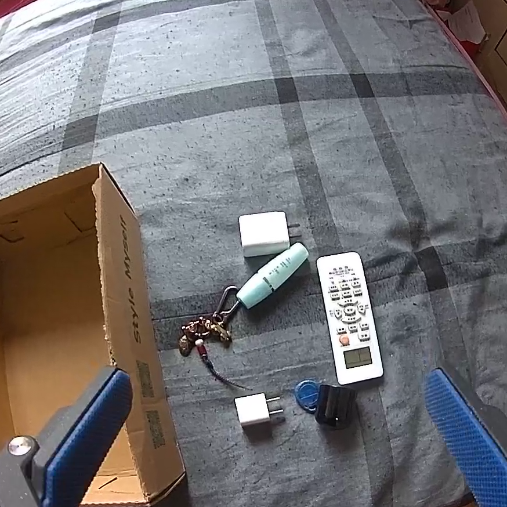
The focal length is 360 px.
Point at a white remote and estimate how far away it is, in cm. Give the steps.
Pixel: (351, 322)
Edge pixels: (338, 254), (361, 381)
Size in the image = √((361 − 338)² + (381 − 254)²) = 129 px
Real size ≈ 13.4 cm
Distance = focal length × real size ÷ size in the image = 360 × 13.4 ÷ 129 = 37.4 cm
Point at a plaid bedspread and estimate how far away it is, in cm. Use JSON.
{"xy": [231, 81], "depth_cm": 47.1}
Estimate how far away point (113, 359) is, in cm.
23.5
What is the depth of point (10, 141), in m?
0.436
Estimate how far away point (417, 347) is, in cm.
35.4
